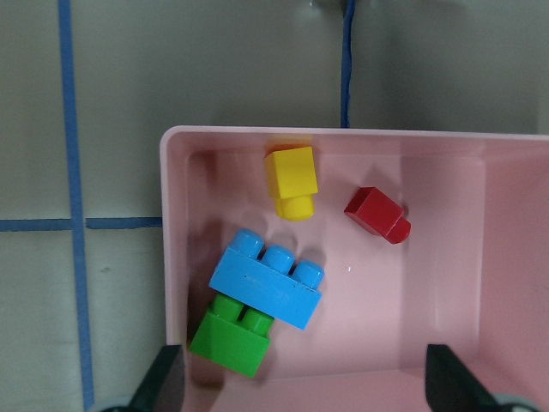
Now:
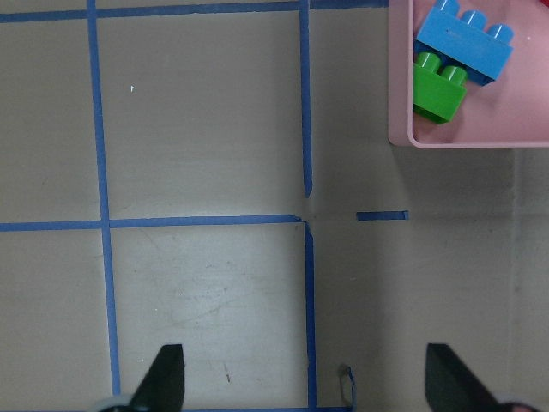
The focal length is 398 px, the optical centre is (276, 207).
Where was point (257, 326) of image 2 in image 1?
out of view
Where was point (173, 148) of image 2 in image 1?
out of view
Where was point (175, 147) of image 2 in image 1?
out of view
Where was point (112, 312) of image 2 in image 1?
out of view
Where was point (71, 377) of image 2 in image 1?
out of view
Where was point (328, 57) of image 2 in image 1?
[110, 286]
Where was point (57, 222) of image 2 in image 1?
out of view
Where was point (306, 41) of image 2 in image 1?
[82, 267]
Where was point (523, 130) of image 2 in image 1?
[342, 363]
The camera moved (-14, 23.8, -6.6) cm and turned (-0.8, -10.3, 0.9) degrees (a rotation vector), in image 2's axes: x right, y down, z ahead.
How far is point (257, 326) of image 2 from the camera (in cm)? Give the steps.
In image 1: out of view, so can't triangulate
Estimated depth: about 48.0 cm
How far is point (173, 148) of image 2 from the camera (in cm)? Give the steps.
In image 1: out of view, so can't triangulate
Estimated depth: about 46.3 cm
